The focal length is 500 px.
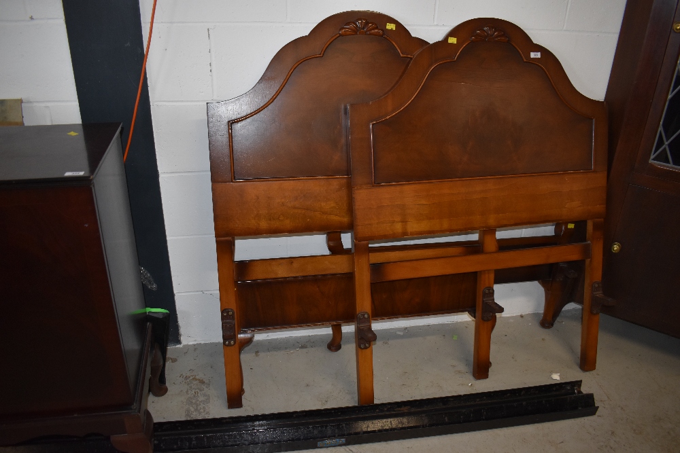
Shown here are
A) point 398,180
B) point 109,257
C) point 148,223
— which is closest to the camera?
point 109,257

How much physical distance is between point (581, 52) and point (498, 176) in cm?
69

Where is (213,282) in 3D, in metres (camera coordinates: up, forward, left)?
(-0.21, 1.91, 0.49)

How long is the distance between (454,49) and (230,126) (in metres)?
0.71

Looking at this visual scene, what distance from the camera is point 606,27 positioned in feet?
6.01

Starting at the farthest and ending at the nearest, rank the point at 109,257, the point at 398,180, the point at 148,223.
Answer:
the point at 148,223, the point at 398,180, the point at 109,257

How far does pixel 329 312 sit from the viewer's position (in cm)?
170

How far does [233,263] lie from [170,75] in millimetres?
650

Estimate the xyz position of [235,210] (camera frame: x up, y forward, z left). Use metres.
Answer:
(0.05, 1.51, 0.32)

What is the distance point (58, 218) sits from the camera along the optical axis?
1.07 meters

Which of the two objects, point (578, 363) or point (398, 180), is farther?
point (578, 363)

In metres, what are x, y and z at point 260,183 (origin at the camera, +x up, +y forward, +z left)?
(0.13, 1.51, 0.24)

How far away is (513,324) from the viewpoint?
2125mm

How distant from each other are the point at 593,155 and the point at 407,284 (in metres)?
0.75

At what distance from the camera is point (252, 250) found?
1871 millimetres

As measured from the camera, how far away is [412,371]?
6.01ft

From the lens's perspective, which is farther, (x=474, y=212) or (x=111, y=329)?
(x=474, y=212)

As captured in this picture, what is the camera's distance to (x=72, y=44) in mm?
1527

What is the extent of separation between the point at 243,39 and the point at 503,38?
818mm

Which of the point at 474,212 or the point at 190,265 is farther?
the point at 190,265

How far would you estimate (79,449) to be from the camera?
138 centimetres

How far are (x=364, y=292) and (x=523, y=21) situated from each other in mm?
1123

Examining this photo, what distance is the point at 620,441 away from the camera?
5.01 feet
